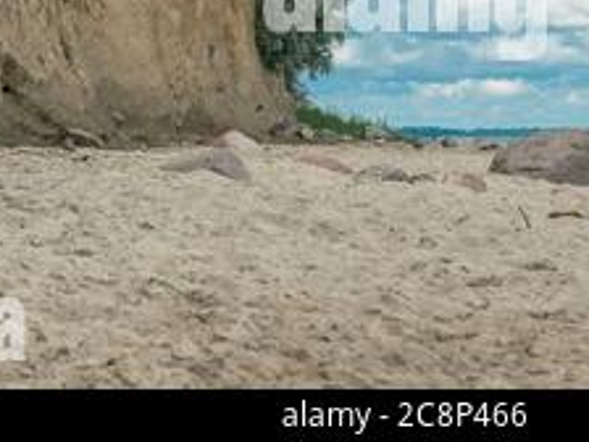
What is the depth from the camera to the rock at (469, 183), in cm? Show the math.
Edge pixels: (448, 176), (487, 190)
Actual span across the view ≈ 39.0 cm
Apparent span = √((487 − 448)² + (190 − 176)²) = 41 px
Focal length ≈ 1660 px
Depth = focal length × actual span / apparent span = 1660 × 39.0 / 41 = 1579.0 cm
